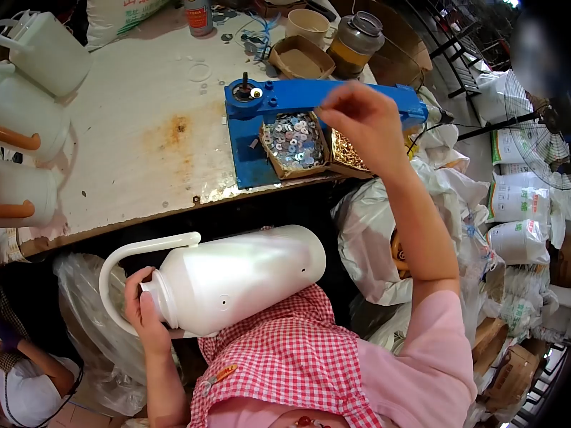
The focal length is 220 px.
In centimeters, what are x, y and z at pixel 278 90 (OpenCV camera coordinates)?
(-0.7, -17.1, 27.1)

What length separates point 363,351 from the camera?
0.751 feet

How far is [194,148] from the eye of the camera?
1.341 feet

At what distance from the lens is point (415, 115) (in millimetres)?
317

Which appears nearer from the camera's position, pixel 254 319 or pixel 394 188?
pixel 394 188

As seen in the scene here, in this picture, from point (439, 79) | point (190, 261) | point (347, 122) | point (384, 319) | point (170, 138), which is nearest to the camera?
point (347, 122)

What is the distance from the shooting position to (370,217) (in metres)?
0.53

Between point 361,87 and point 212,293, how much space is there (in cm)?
31.9

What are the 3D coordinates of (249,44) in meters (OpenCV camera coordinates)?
(-0.079, -0.438, 0.436)

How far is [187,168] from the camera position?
405 mm

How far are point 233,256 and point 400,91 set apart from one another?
1.368ft

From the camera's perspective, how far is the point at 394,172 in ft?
0.78

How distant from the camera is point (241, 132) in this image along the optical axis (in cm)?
41.4

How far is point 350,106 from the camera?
0.26 m

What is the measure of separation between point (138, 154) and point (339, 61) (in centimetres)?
52.0

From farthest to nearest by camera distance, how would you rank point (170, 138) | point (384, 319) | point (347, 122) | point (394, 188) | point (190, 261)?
point (384, 319), point (170, 138), point (190, 261), point (394, 188), point (347, 122)

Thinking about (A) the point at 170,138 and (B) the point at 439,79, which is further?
(B) the point at 439,79

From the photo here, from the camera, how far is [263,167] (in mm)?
424

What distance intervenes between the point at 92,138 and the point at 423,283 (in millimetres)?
761

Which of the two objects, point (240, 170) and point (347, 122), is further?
point (240, 170)

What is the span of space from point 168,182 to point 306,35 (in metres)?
0.50

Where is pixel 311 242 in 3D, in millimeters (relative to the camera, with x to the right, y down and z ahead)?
(52, 57, 437)

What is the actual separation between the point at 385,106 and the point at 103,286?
1.611 feet
